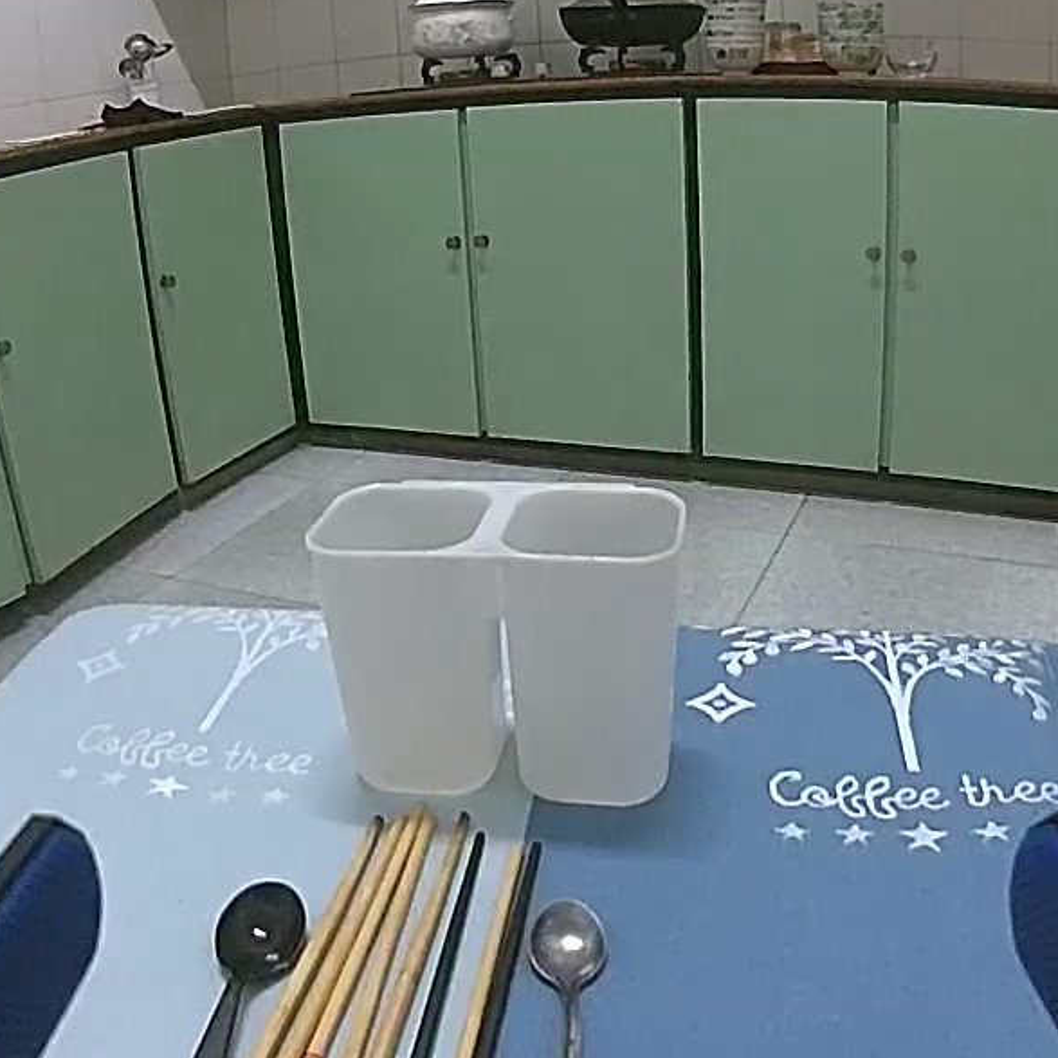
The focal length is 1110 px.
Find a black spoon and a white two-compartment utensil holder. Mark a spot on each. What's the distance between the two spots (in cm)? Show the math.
Black spoon: at (258, 939), depth ≈ 38.1 cm
White two-compartment utensil holder: at (447, 590), depth ≈ 43.4 cm
Gap in the image plane ≈ 14.6 cm
Depth gap = 43.4 − 38.1 = 5.3 cm
Total distance = √(gap in the image plane² + depth gap²) = √(14.6² + 5.3²) = 15.5 cm
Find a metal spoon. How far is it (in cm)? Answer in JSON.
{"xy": [568, 939], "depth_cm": 38.5}
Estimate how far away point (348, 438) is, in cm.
249.4
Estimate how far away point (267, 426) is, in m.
2.383
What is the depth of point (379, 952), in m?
0.386
